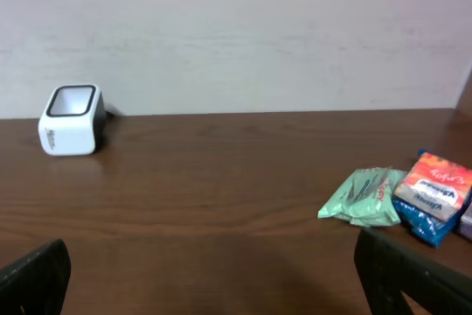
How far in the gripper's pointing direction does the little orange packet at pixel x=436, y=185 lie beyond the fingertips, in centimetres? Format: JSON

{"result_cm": 19.3}

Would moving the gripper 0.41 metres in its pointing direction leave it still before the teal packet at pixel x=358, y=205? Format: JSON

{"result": false}

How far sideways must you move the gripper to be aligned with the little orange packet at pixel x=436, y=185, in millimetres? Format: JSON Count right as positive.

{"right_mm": 248}

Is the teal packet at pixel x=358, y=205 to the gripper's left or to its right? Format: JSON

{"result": "right"}

